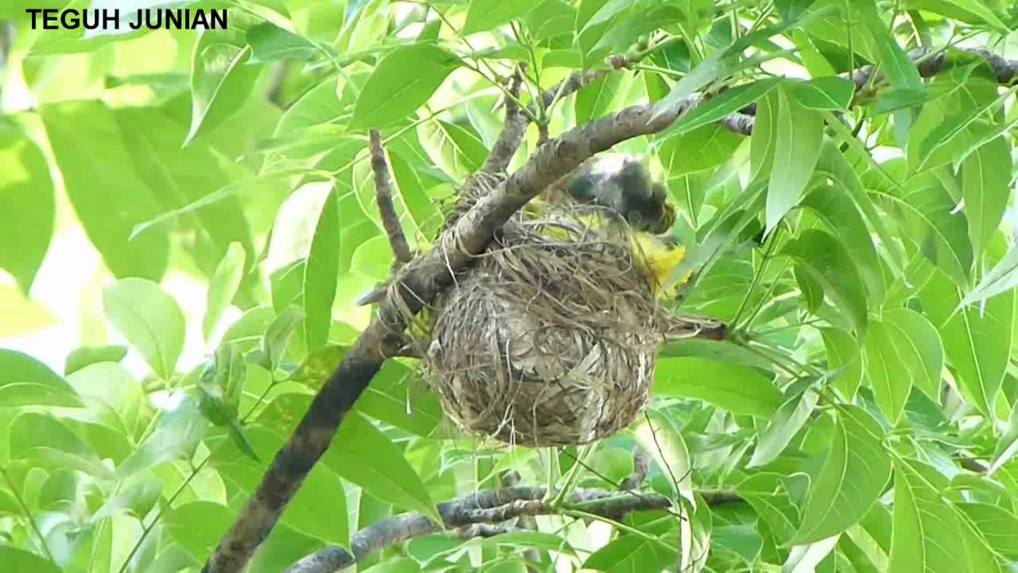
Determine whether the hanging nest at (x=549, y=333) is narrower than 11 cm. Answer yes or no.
yes
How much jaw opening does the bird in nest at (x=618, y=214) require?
about 5.5 cm
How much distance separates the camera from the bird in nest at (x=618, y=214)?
about 65.4 cm
